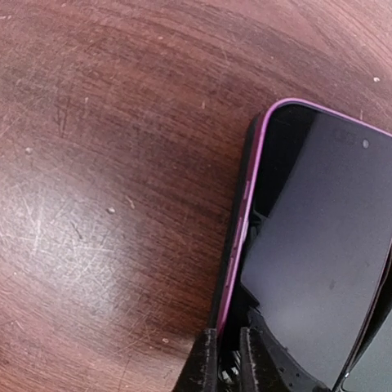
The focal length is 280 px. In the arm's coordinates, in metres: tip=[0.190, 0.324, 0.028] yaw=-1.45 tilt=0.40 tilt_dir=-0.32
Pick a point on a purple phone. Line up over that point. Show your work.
Purple phone: at (322, 246)
Where the gripper would land: (231, 340)
Offset right in the picture ≈ 0.036 m
Offset up in the picture ≈ 0.034 m
Picture right, in the arm's axes = (cos(yaw), sin(yaw)) = (cos(-1.45), sin(-1.45)) = (0.121, -0.993)
Picture up, in the arm's axes = (-sin(yaw), cos(yaw)) = (0.993, 0.121)
Move = offset right × picture right + offset up × picture up = 0.036 × (0.121, -0.993) + 0.034 × (0.993, 0.121) = (0.038, -0.032) m
New position = tip + move = (0.190, 0.324) + (0.038, -0.032) = (0.228, 0.292) m
Length of the move = √(0.038² + (-0.032)²) = 0.050 m
Lined up before the move (within 0.02 m)? 0.050 ≥ 0.02, so no
